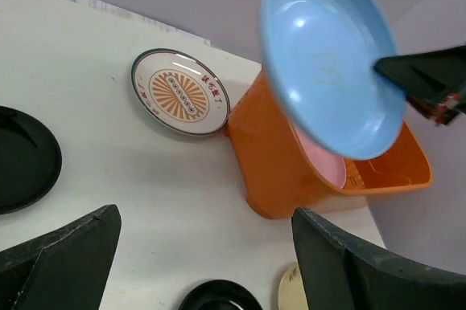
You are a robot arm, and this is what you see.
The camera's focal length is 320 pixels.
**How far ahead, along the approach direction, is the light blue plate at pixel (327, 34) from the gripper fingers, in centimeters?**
Roughly 24.8 centimeters ahead of the tips.

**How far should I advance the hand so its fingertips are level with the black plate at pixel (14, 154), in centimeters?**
It's 18.8 centimeters.

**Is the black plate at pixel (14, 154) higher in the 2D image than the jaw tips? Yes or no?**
Yes.

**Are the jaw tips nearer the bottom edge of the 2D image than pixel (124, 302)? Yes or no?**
No.

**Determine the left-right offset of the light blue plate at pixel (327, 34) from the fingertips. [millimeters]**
121 millimeters right, approximately.

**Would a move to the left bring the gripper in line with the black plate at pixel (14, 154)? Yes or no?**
Yes.

